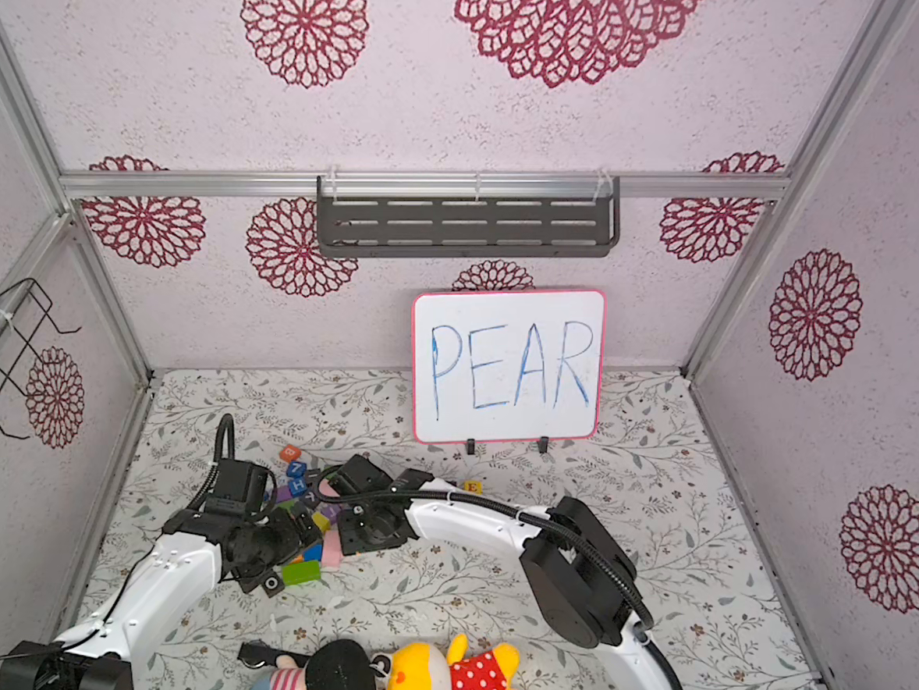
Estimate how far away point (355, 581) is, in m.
0.94
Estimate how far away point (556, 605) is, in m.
0.57
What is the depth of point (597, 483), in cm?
106.1
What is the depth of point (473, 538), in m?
0.64
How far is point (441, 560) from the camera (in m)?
0.96
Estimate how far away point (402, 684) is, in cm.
76.9
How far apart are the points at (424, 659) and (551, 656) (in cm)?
21.0
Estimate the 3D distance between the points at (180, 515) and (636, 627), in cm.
50.1
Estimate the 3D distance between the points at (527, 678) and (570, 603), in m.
0.35
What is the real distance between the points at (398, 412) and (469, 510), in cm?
54.1
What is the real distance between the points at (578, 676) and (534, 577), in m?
0.38
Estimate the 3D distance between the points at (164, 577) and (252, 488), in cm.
19.0
